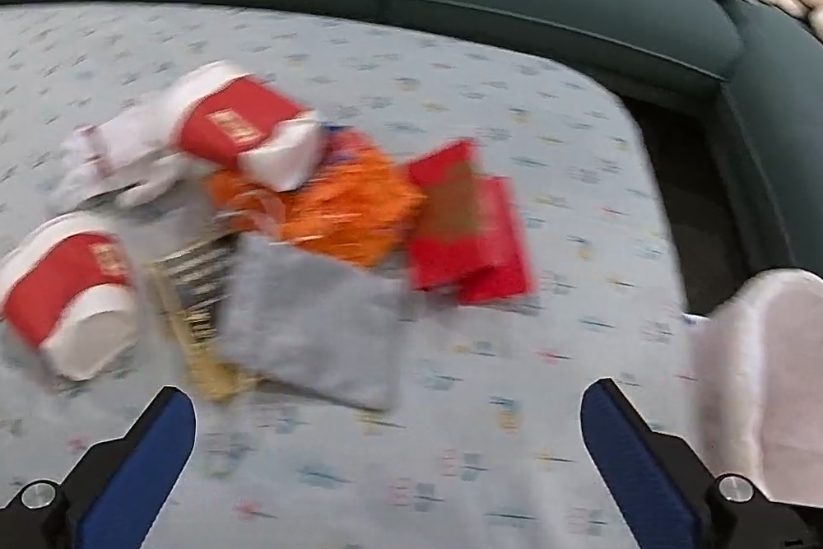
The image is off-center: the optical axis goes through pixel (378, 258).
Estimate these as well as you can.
Q: The camera defines the axes x right, y down, z forward. What's the position of the grey pouch relative to it in m?
A: (-0.037, 0.039, 0.262)
Q: Relative to the camera, where is the orange wrapper? Axes are x right, y down, z forward; units are m.
A: (-0.028, -0.023, 0.274)
